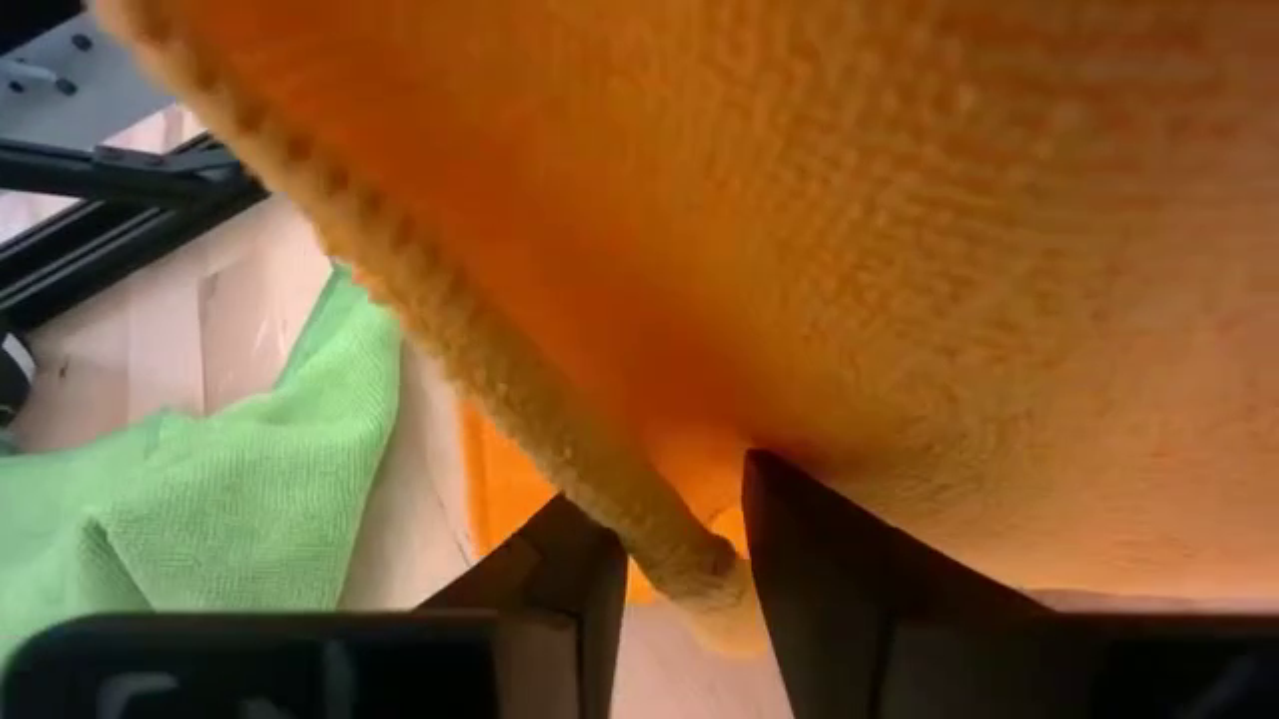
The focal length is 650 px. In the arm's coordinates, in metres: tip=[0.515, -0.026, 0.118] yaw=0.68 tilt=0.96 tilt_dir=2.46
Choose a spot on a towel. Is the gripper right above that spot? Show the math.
Towel: at (192, 516)
Going straight down, the gripper lands at: (773, 617)
Gap right in the picture ≈ -0.181 m
Gap up in the picture ≈ 0.027 m
Picture right, in the arm's axes = (cos(yaw), sin(yaw)) = (cos(0.68), sin(0.68)) = (0.778, 0.629)
Picture up, in the arm's axes = (-sin(yaw), cos(yaw)) = (-0.629, 0.778)
Move = gap right × picture right + gap up × picture up = -0.181 × (0.778, 0.629) + 0.027 × (-0.629, 0.778) = (-0.158, -0.093) m
New position = tip + move = (0.515, -0.026) + (-0.158, -0.093) = (0.357, -0.119) m
Length of the move = √((-0.158)² + (-0.093)²) = 0.183 m
Lined up (within 0.02 m)? 0.183 ≥ 0.02, so no
